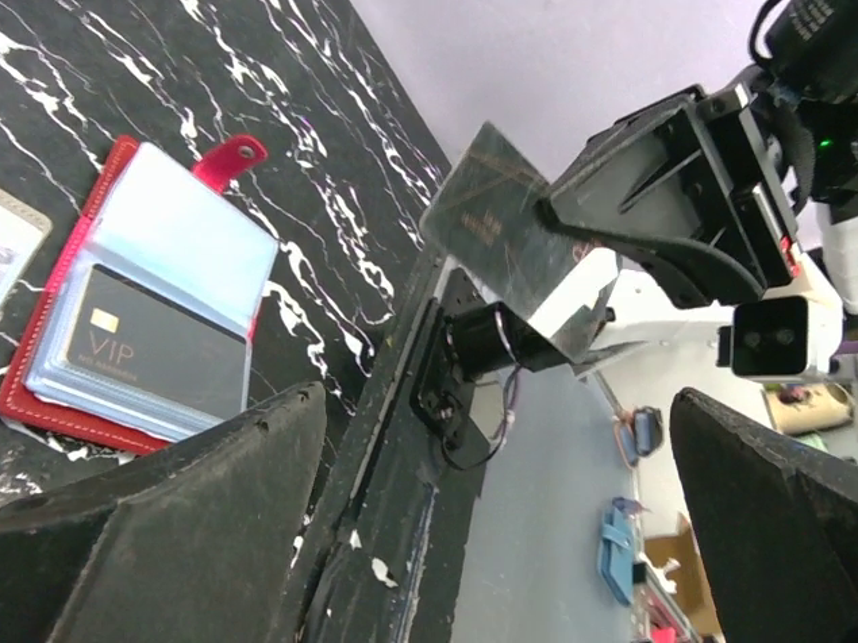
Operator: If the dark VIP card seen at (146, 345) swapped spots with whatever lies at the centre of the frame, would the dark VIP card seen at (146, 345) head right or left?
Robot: Right.
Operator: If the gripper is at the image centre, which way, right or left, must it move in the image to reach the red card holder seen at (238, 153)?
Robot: Left.
